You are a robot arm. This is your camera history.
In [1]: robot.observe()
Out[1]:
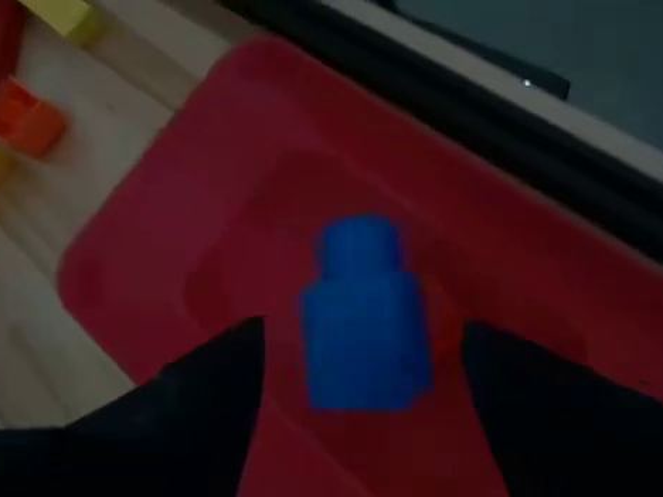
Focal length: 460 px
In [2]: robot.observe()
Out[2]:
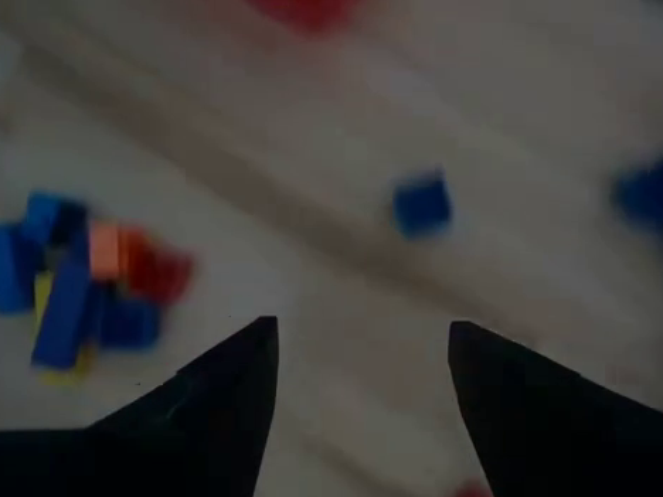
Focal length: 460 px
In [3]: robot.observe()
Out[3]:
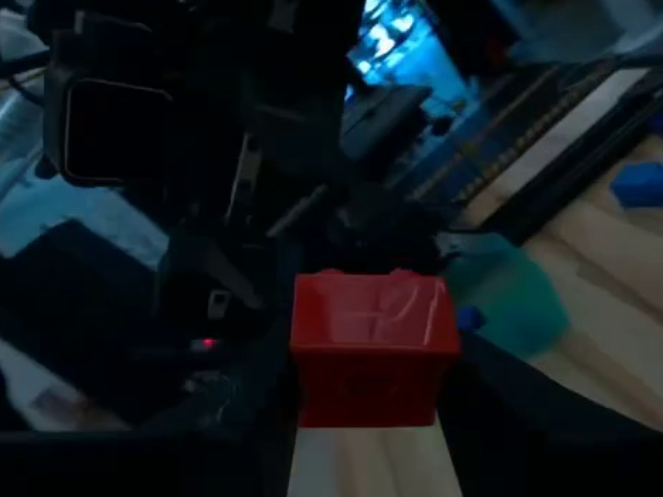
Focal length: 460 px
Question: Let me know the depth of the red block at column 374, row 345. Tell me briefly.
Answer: About 8.3 centimeters.

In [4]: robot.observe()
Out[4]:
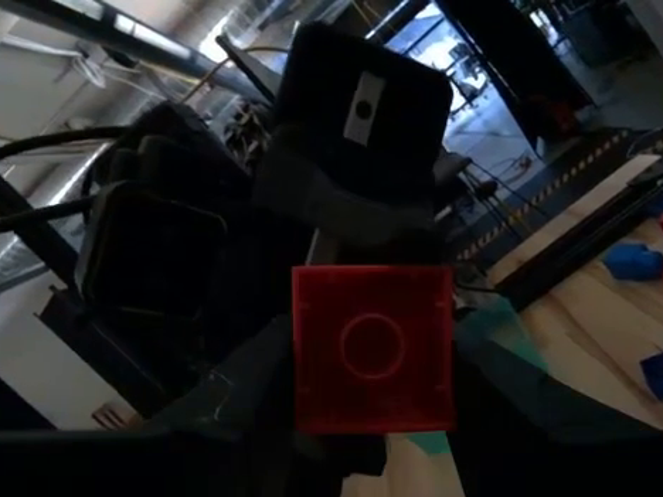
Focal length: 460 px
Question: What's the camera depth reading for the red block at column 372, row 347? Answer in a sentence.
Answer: It's 8.7 centimeters away.

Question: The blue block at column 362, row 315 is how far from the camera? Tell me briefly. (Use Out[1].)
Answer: 13.1 centimeters from the camera.

